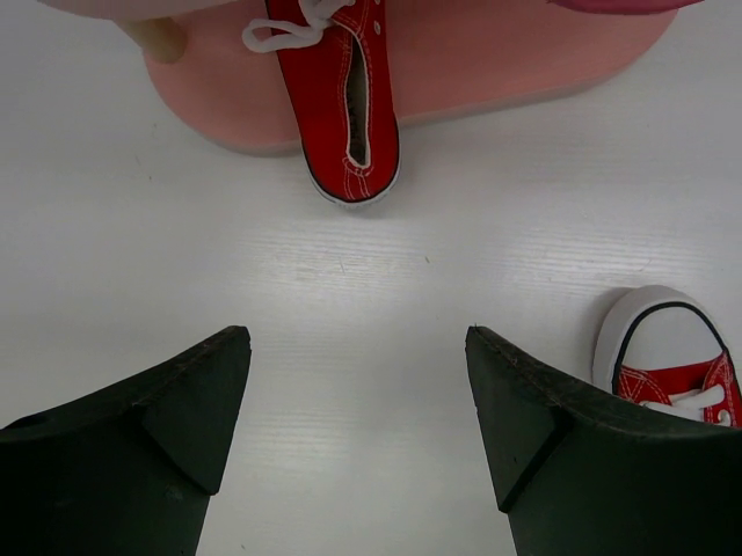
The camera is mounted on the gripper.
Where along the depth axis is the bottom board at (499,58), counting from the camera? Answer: 31.6 centimetres
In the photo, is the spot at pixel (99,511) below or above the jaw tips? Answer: below
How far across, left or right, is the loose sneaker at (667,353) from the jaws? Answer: 19.7 centimetres to the right
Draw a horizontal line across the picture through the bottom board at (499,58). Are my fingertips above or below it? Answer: below
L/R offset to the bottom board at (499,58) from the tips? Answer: 9.4 centimetres to the right
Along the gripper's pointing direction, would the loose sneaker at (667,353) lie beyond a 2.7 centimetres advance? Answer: yes
